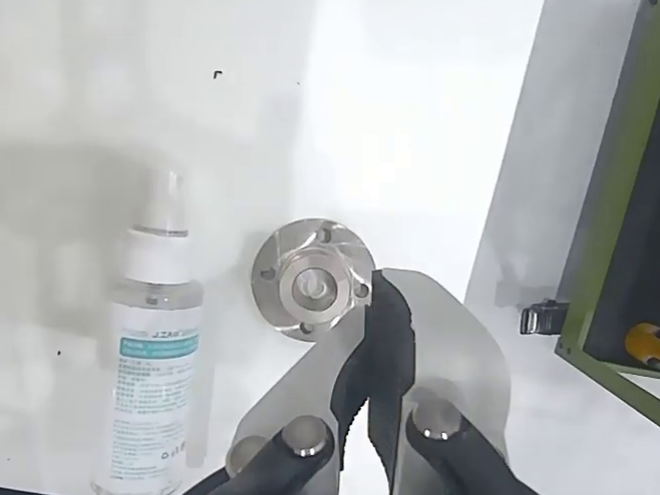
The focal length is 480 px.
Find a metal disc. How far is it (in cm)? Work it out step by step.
Location: (312, 286)
Opposite edges: (260, 312), (358, 238)
Size in pixels = sqrt((358 - 260)^2 + (312 - 238)^2) = 123 px
Actual size: about 5.4 cm
Distance = focal length * actual size / size in pixels = 480 * 5.4 / 123 = 21.1 cm
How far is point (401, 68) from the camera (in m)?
0.203
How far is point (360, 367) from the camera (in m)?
0.113
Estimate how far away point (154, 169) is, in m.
0.204
